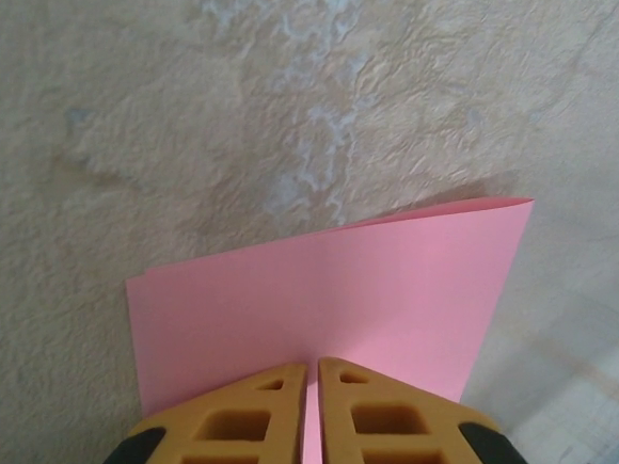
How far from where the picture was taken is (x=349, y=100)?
0.231 ft

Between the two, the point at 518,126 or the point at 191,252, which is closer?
the point at 191,252

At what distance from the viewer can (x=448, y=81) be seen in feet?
0.270

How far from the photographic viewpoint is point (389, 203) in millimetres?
87

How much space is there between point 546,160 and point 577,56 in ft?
0.092

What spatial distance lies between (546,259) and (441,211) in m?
0.077

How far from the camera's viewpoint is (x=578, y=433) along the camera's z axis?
32.7cm

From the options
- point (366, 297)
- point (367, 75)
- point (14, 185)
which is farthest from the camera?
point (366, 297)

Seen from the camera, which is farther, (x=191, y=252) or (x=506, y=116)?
(x=506, y=116)

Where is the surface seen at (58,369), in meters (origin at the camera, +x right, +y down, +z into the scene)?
(-0.037, 0.020, 0.060)

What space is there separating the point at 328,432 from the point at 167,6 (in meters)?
0.062

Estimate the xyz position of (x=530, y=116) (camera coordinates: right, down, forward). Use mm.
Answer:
(56, -29, 105)

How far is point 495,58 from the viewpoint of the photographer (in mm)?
88

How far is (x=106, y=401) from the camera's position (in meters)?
0.067

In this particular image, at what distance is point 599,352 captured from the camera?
255mm

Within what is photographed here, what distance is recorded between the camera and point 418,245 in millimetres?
96

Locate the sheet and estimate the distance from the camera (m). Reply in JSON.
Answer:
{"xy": [340, 303], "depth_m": 0.089}

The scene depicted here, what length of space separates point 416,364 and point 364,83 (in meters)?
0.083
